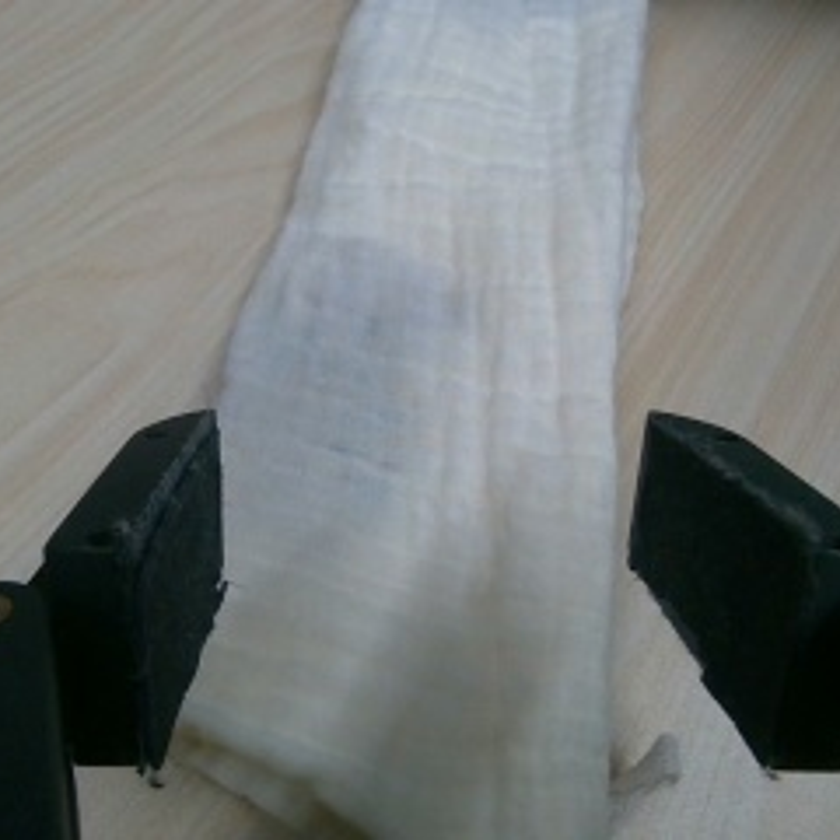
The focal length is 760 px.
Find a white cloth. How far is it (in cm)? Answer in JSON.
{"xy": [397, 715], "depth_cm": 13.4}
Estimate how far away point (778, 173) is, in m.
0.212
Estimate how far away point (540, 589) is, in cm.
14.8
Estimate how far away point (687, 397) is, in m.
0.172
